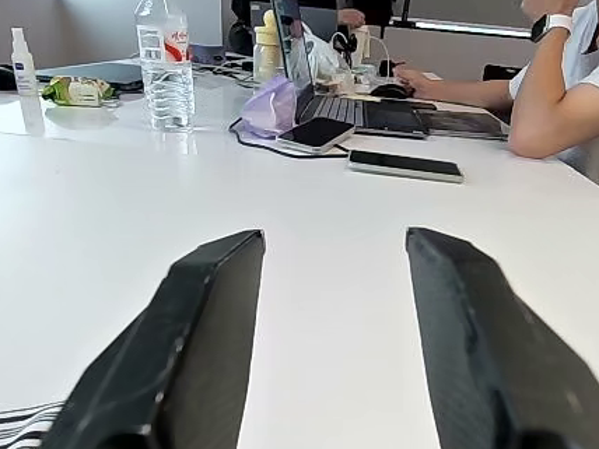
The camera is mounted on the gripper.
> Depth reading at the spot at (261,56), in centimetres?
92.5
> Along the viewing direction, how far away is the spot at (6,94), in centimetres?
83.0
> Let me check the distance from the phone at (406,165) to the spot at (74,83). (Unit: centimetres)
61.4
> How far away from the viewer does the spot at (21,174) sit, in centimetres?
48.4
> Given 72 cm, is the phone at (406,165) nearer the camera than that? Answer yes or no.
yes
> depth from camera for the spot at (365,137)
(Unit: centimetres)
73.6
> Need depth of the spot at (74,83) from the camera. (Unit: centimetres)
79.7
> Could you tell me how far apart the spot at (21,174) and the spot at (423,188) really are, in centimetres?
45.0
